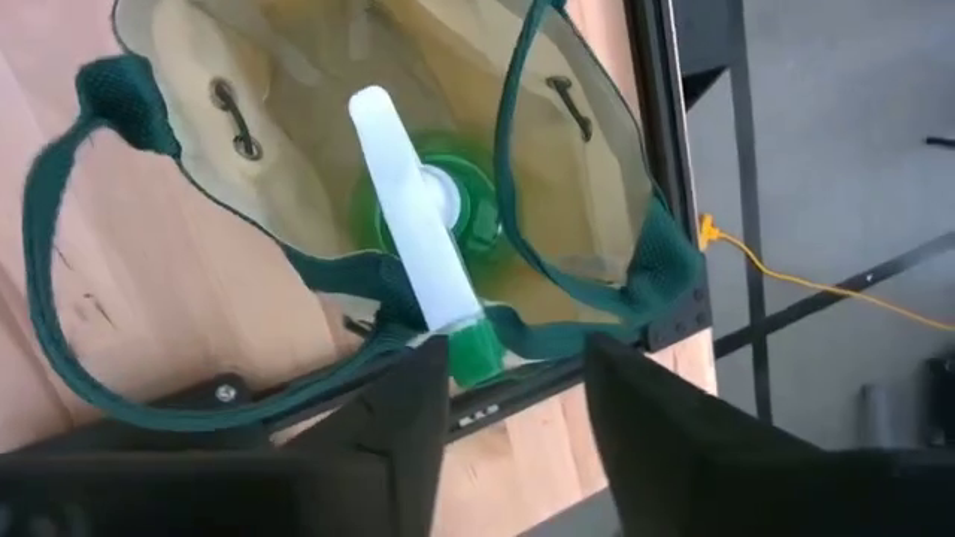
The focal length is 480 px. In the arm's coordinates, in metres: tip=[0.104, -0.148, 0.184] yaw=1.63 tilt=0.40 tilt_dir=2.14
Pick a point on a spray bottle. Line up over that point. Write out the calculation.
Spray bottle: at (426, 245)
Going straight down, the gripper lands at: (492, 333)
Gap right in the picture ≈ -0.013 m
Gap up in the picture ≈ 0.022 m
Picture right, in the arm's axes = (cos(yaw), sin(yaw)) = (cos(1.63), sin(1.63)) = (-0.059, 0.998)
Picture up, in the arm's axes = (-sin(yaw), cos(yaw)) = (-0.998, -0.059)
Move = gap right * picture right + gap up * picture up = -0.013 * (-0.059, 0.998) + 0.022 * (-0.998, -0.059) = (-0.021, -0.014) m
Goal = tip + move = (0.104, -0.148) + (-0.021, -0.014) = (0.083, -0.162) m
Length of the move = sqrt((-0.021)^2 + (-0.014)^2) = 0.025 m
Lined up before moving (within 0.02 m)? 0.025 >= 0.02, so no
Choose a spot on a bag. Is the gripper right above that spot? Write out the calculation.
Bag: at (599, 269)
Going straight down, the gripper lands at: (492, 333)
Gap right in the picture ≈ 0.066 m
Gap up in the picture ≈ 0.005 m
Picture right, in the arm's axes = (cos(yaw), sin(yaw)) = (cos(1.63), sin(1.63)) = (-0.059, 0.998)
Picture up, in the arm's axes = (-sin(yaw), cos(yaw)) = (-0.998, -0.059)
Move = gap right * picture right + gap up * picture up = 0.066 * (-0.059, 0.998) + 0.005 * (-0.998, -0.059) = (-0.009, 0.066) m
Goal = tip + move = (0.104, -0.148) + (-0.009, 0.066) = (0.095, -0.082) m
Length of the move = sqrt((-0.009)^2 + 0.066^2) = 0.067 m
Lined up (within 0.02 m)? 0.067 >= 0.02, so no
